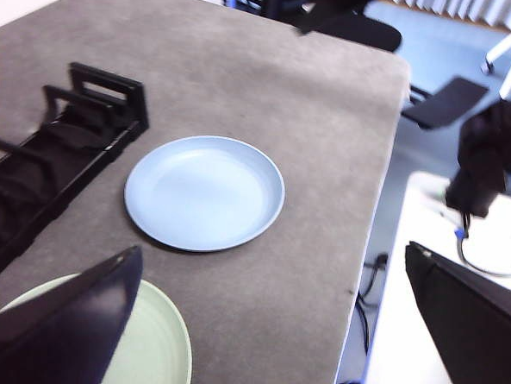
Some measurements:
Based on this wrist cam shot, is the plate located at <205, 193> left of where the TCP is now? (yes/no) Yes.
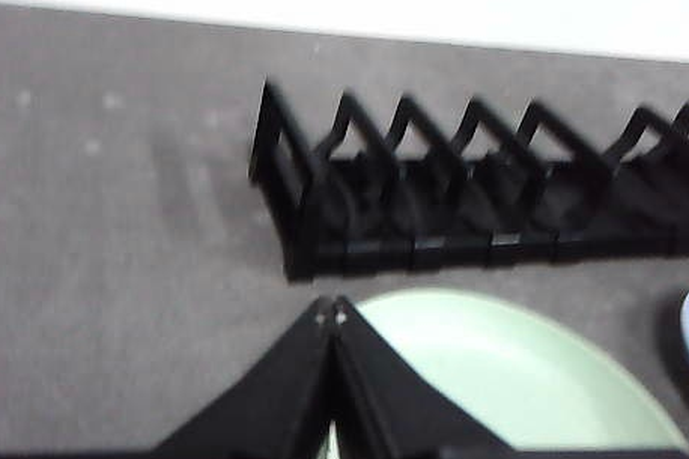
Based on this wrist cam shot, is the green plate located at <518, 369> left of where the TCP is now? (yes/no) No.
